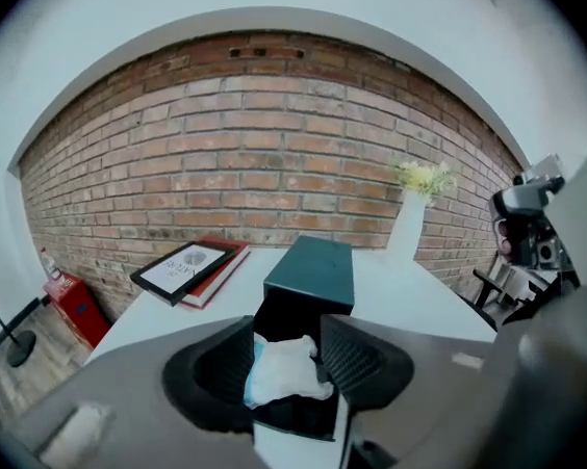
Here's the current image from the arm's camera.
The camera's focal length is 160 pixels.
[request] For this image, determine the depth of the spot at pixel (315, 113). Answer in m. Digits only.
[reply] 0.402
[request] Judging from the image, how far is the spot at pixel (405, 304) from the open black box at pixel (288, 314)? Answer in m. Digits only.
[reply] 0.276
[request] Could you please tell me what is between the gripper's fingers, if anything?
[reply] A crumpled white cloth-like item
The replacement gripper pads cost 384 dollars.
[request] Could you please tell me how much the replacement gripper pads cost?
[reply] 384 dollars
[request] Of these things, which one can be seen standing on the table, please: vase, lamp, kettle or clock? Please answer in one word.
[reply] Vase
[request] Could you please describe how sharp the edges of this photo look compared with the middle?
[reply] Blurrier than the middle
